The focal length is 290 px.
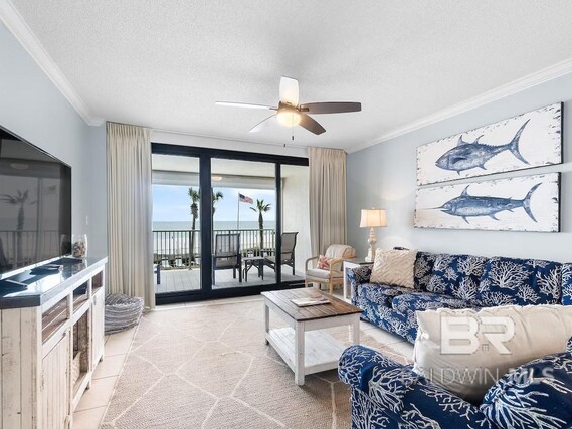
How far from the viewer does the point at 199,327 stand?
3.41 metres

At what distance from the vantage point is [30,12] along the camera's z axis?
1.88 m

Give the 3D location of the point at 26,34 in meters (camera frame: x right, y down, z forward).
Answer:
(-1.81, -1.25, 2.04)

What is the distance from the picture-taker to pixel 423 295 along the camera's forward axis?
2.94 m

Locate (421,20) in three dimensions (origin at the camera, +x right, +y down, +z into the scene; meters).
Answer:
(0.91, -1.30, 1.92)

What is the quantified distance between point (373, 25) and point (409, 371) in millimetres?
2095

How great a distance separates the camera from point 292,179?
5.56 metres

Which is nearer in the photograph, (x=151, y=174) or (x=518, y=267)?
(x=518, y=267)

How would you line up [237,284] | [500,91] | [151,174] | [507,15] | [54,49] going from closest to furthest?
[507,15] < [54,49] < [500,91] < [151,174] < [237,284]

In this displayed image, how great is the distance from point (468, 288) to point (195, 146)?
402 centimetres

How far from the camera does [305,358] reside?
7.70 ft

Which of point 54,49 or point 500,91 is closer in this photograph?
point 54,49

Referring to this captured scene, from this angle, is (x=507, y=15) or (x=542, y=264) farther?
(x=542, y=264)

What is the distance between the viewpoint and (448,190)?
11.3 feet

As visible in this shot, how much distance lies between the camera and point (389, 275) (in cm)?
341

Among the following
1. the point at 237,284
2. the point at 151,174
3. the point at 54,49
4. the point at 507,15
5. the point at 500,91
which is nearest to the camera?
the point at 507,15

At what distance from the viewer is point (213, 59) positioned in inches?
94.1

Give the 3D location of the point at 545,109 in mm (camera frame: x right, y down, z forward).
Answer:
(2344, -954, 2569)

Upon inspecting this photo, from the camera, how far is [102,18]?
6.35 ft

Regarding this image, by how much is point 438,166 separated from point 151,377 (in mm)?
3765

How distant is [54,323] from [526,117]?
400 cm

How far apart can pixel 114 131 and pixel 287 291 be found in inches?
125

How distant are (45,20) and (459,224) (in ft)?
13.5
